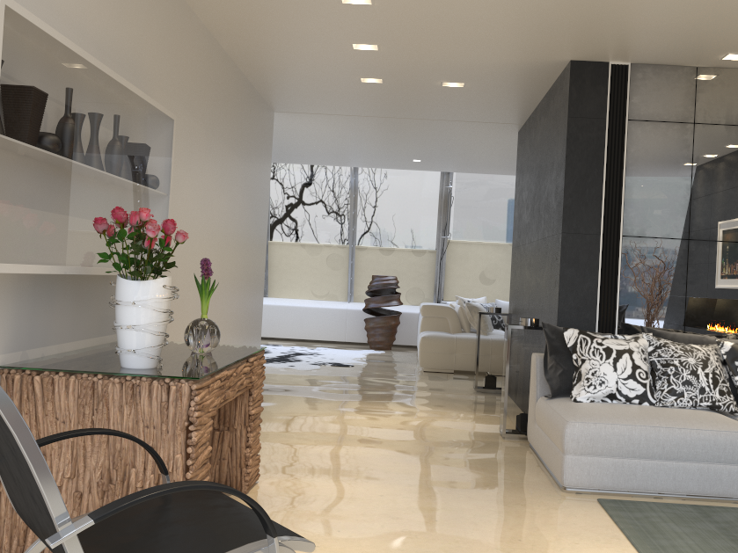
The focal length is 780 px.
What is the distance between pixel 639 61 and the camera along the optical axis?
5.77 metres

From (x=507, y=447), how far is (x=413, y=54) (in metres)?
3.03

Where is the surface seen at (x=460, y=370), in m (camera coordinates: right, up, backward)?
(1.23, -1.26, -10.47)

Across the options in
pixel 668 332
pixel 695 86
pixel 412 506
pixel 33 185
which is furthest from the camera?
pixel 695 86

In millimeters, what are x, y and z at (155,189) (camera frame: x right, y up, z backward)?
(-1142, 466, -4202)

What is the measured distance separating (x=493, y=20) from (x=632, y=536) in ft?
10.7

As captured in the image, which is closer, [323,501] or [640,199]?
[323,501]

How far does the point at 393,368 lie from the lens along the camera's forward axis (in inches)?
404

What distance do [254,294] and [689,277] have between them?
4148mm

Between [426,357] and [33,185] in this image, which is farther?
[426,357]

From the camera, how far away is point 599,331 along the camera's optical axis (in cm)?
582

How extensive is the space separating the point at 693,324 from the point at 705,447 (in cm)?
159

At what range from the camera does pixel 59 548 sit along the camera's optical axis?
1.86m

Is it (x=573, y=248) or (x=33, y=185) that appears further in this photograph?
(x=573, y=248)

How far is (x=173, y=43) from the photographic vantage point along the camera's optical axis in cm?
489

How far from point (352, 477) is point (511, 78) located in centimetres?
363

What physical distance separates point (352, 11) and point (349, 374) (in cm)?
519

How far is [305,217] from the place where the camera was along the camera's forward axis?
13.7 m

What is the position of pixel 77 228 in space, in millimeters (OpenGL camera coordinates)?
(-1205, 201, -3269)

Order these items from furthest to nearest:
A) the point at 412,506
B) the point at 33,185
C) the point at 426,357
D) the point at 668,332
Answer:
the point at 426,357
the point at 668,332
the point at 412,506
the point at 33,185

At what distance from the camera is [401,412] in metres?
6.89

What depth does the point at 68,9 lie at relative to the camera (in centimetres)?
343

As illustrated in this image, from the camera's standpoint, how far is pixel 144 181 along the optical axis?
403 cm
